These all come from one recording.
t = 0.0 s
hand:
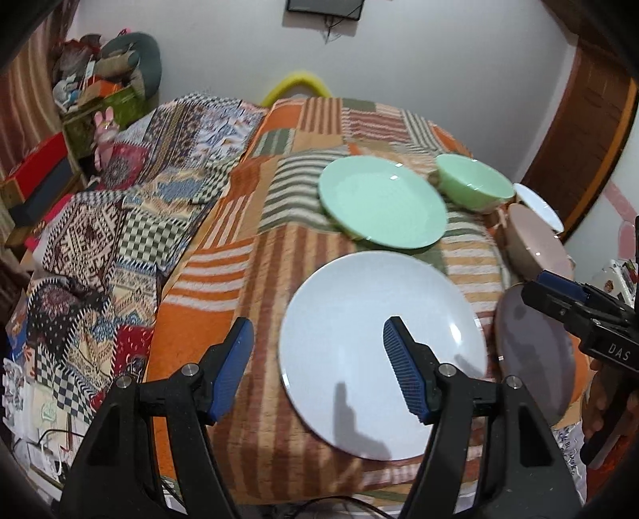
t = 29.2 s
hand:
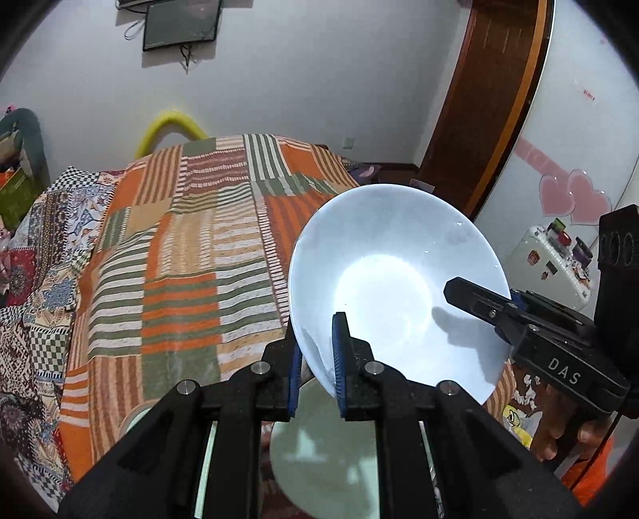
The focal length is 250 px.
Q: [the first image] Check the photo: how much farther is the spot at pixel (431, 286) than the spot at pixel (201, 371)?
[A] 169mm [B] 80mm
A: A
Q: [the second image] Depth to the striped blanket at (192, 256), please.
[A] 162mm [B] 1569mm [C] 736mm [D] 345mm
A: D
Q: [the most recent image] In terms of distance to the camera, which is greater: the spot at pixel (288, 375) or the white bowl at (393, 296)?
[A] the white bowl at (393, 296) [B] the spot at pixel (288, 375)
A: A
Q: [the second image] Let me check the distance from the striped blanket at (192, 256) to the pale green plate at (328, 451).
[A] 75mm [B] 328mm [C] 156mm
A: B
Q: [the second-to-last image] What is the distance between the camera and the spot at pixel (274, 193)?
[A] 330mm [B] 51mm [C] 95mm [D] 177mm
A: A
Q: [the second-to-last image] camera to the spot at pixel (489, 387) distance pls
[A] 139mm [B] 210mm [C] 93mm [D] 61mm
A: D
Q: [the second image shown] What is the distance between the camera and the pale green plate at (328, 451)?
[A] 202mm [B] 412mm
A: A
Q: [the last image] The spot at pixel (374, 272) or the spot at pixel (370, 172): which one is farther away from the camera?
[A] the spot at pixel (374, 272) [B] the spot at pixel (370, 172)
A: B
